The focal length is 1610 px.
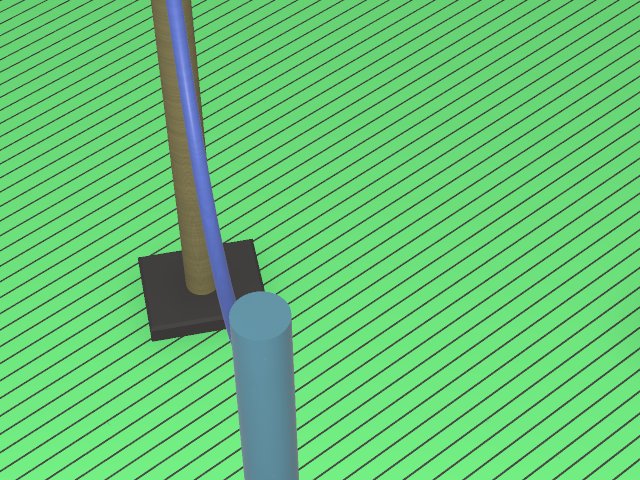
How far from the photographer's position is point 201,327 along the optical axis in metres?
1.05

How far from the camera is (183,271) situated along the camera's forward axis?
1071 mm

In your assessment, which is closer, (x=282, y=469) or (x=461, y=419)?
(x=282, y=469)

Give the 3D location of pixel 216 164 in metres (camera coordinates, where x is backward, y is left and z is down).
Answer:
(-1.154, 0.074, -0.054)

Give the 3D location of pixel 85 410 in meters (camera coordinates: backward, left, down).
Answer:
(-1.017, 0.148, 0.108)

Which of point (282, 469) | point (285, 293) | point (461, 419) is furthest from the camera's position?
point (285, 293)

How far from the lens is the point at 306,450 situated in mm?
995

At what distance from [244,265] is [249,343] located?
0.47m

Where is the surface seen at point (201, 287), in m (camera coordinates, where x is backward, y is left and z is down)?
(-1.051, 0.077, 0.031)

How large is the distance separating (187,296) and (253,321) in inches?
17.70

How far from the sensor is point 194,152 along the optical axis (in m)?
0.86

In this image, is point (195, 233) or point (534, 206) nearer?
point (195, 233)

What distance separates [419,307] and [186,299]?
0.15 m

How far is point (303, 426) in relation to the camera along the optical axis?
1.01 m

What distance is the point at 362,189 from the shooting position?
1.14 metres

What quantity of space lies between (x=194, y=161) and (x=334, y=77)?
0.37 m

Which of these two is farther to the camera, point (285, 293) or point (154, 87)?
point (154, 87)

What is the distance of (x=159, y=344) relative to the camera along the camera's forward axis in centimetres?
105.0

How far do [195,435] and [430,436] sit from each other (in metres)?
0.15

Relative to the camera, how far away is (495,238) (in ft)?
3.62

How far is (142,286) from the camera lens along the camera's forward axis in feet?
3.53

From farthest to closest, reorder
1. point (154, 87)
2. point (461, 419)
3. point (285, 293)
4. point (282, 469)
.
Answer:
point (154, 87), point (285, 293), point (461, 419), point (282, 469)

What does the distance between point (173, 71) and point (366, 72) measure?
1.092 ft
